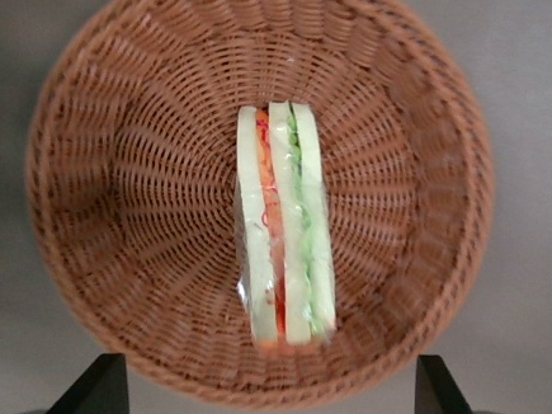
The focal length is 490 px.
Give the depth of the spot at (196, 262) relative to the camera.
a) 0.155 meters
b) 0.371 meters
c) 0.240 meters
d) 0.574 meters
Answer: b
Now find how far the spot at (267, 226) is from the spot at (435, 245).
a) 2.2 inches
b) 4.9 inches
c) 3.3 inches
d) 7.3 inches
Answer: b
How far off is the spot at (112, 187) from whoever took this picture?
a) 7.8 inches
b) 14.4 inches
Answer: b
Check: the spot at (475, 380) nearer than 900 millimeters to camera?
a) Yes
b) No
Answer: a
